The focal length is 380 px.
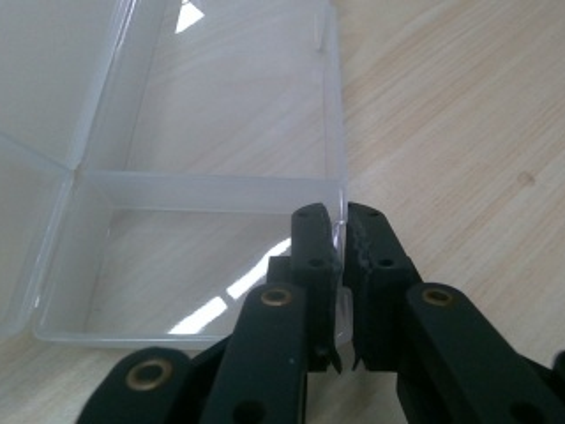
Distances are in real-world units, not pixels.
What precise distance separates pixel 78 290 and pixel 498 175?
0.136m

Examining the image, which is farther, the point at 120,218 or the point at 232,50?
the point at 232,50

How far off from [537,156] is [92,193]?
15.0 centimetres

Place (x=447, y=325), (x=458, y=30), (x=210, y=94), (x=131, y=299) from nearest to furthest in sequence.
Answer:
(x=447, y=325), (x=131, y=299), (x=210, y=94), (x=458, y=30)

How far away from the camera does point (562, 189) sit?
0.426 feet

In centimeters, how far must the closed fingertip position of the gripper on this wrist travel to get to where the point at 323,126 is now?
4.7

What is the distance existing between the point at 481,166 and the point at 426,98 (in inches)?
1.36

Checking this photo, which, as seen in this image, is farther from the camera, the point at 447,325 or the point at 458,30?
the point at 458,30

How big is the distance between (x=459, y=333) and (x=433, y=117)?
0.338 feet

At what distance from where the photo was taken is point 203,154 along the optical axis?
0.441ft

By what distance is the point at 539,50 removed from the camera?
16.2 cm

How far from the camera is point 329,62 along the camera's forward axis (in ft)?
0.482

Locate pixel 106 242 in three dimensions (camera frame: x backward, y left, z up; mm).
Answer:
(-105, 47, -8)

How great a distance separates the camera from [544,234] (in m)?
0.122

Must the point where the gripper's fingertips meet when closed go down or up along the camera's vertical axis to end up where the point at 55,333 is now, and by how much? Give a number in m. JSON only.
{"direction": "down", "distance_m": 0.021}

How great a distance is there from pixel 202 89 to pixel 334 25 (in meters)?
0.061

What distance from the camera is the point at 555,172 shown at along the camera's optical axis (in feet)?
0.437

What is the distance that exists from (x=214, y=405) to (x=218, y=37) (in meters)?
0.146

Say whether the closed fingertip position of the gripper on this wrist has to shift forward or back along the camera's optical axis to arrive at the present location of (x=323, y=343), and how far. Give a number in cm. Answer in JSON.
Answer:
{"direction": "back", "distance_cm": 3.6}

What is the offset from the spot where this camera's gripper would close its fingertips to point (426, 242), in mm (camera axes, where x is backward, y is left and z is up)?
(-7, -31, -2)

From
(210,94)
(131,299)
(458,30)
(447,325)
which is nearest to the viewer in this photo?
(447,325)

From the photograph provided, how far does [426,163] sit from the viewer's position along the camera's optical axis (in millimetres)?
133

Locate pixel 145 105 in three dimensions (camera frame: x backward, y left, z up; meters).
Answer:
(-0.136, 0.048, 0.037)

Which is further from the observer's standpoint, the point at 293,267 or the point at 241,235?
the point at 241,235

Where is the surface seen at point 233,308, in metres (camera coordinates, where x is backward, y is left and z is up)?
(-0.095, 0.012, -0.024)

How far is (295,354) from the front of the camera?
2.25 inches

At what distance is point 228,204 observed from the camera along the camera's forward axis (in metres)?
0.107
